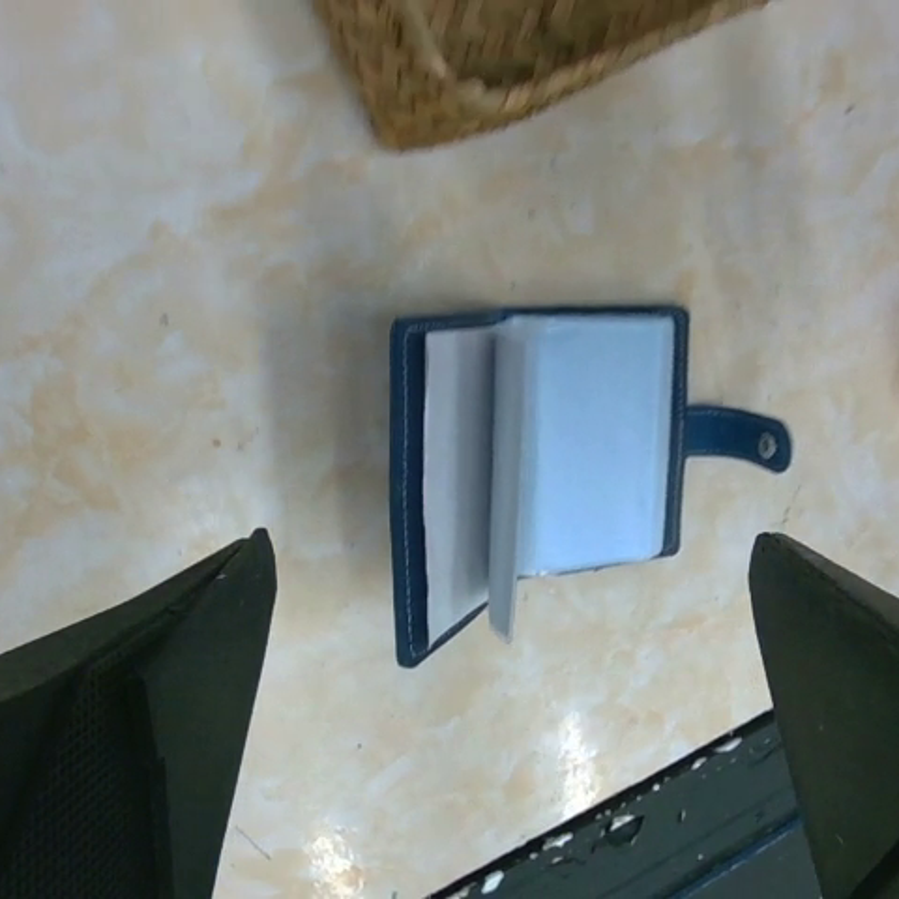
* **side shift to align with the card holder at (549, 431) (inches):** right: 0.5
